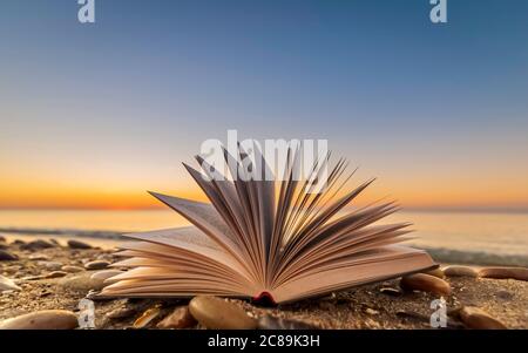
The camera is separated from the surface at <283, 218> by 37.8 centimetres.
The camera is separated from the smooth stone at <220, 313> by 35.8 centimetres.
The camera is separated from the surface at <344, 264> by 38.9 centimetres.
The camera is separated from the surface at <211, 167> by 40.4 centimetres.
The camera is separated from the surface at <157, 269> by 40.9 centimetres.
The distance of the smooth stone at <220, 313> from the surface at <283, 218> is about 7.7 centimetres.
